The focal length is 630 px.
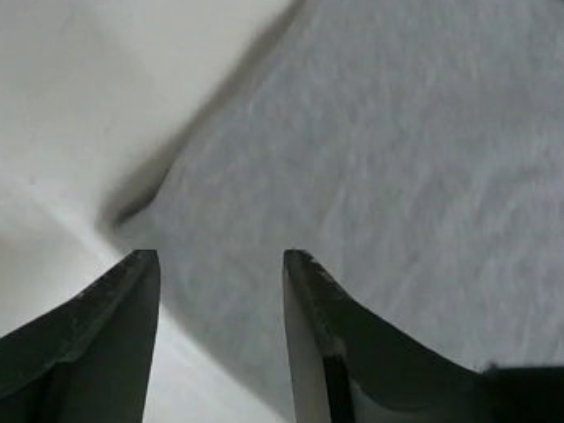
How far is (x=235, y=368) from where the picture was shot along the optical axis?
0.237 metres

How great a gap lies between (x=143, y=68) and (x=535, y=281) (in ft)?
0.848

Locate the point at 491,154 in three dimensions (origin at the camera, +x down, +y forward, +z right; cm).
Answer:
(-3.0, 34.0, 11.0)

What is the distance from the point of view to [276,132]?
0.814 feet

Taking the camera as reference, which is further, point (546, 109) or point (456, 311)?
point (546, 109)

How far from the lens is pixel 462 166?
323 mm

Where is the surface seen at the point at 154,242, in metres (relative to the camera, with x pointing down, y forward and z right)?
(0.011, 0.216, -0.044)

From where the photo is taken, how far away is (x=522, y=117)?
358mm

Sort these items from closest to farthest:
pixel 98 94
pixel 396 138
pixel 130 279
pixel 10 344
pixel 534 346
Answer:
pixel 10 344 < pixel 130 279 < pixel 98 94 < pixel 396 138 < pixel 534 346

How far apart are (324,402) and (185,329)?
14.9 centimetres

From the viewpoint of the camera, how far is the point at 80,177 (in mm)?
199

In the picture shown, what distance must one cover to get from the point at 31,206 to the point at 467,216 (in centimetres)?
21.8

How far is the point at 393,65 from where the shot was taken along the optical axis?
29.2 centimetres

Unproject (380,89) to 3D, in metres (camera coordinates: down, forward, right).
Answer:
(-0.055, 0.286, 0.044)

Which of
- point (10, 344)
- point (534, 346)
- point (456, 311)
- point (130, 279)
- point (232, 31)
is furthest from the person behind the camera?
point (534, 346)

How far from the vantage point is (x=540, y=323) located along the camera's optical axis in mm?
369

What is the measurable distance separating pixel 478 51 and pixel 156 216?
0.673 ft

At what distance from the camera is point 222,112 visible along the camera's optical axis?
0.761 ft

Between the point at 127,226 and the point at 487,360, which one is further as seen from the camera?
the point at 487,360

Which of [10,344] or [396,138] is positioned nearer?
[10,344]

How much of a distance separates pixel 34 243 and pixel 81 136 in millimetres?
37

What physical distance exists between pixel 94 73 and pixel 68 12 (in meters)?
0.021

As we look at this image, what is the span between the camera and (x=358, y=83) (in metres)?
0.278
